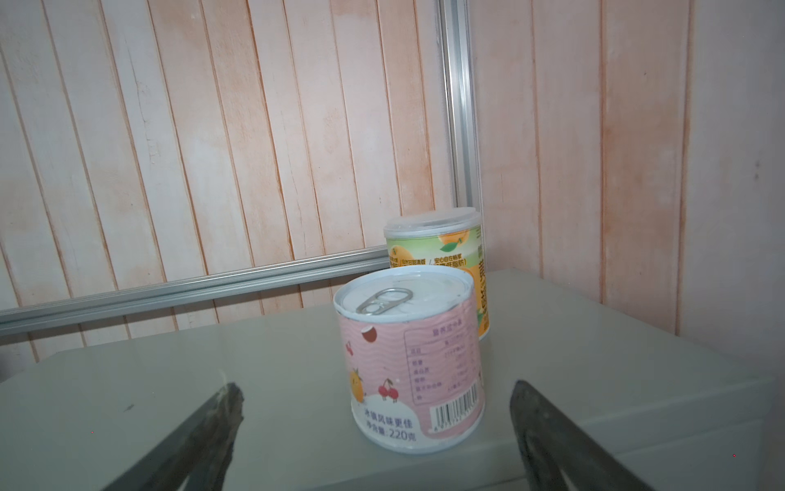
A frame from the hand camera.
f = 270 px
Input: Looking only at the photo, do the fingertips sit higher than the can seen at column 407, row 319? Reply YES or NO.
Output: NO
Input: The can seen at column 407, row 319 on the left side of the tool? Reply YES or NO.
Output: NO
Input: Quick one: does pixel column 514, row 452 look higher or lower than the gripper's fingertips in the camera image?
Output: lower
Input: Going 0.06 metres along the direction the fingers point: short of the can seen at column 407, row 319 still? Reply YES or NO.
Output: NO
